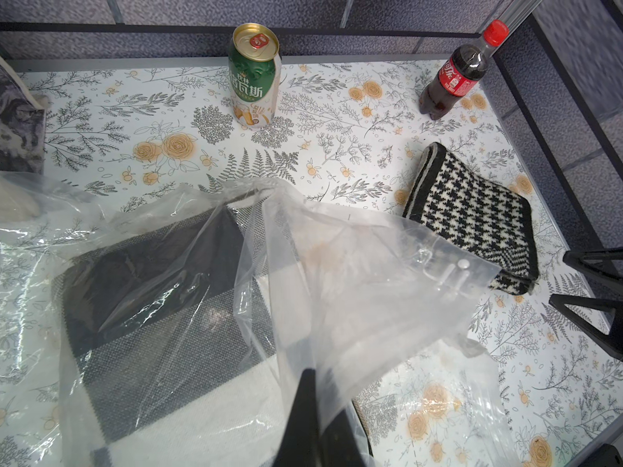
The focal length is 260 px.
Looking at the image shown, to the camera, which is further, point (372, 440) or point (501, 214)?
point (501, 214)

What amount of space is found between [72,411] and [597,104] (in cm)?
88.9

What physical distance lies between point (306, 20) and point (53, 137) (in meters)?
0.409

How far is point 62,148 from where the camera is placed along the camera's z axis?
32.7 cm

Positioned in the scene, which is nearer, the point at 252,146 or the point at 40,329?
the point at 40,329

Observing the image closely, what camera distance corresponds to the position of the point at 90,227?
0.310 metres

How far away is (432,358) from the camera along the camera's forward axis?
37.5 centimetres

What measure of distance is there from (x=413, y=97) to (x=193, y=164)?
0.434 metres

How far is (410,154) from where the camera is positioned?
477 millimetres

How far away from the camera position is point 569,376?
42.7cm

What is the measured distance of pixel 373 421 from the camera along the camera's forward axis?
1.082 ft

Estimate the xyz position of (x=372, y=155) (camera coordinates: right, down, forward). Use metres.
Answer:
(0.106, -0.127, 0.453)

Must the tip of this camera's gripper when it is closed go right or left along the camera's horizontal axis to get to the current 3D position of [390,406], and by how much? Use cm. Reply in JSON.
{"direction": "right", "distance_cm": 10.2}

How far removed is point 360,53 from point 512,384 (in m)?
0.622

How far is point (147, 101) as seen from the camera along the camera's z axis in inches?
14.74

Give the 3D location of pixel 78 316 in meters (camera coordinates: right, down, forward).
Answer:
(-0.220, 0.073, 0.248)

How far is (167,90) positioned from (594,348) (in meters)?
0.812

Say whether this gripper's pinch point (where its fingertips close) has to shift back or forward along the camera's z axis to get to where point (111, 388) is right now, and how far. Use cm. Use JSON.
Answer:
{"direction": "forward", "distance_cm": 14.0}

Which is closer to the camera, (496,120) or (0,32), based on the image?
(0,32)

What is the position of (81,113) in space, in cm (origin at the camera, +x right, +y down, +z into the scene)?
(-30.4, -14.9, 34.5)

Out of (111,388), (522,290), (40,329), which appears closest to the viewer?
(111,388)

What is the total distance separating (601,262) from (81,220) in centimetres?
57.2

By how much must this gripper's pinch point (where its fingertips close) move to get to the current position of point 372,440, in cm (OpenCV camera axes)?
(7.4, 18.8, 22.8)

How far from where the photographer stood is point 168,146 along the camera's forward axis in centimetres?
36.3

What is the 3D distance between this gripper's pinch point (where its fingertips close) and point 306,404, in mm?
20

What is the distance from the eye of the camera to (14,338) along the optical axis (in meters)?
0.264

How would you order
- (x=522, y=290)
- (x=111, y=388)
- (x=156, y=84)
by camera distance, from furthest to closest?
(x=522, y=290) > (x=156, y=84) > (x=111, y=388)
